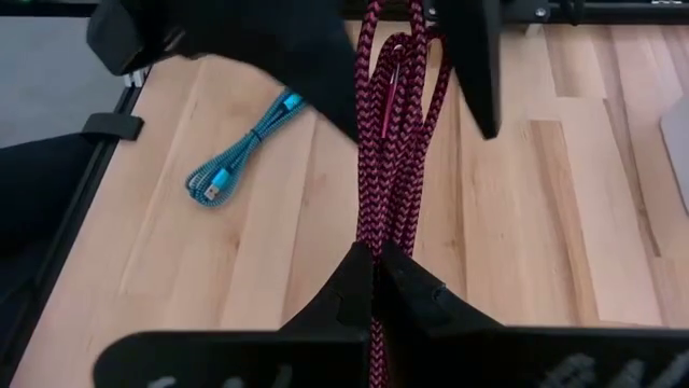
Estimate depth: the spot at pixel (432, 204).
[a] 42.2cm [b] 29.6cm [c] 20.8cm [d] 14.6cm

b

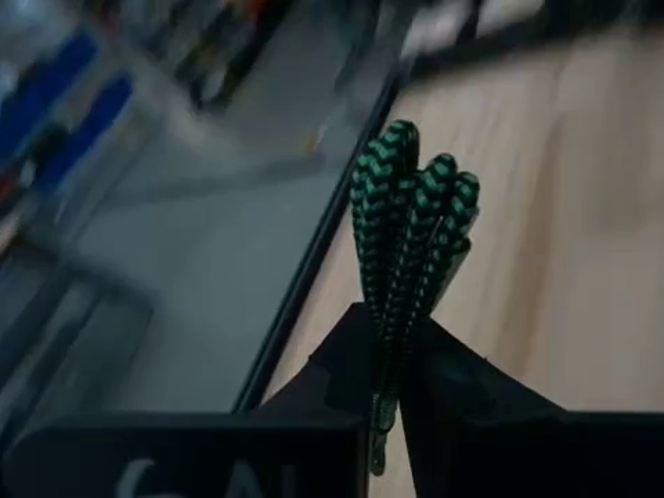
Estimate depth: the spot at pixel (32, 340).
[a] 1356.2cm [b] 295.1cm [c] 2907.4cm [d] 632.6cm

b

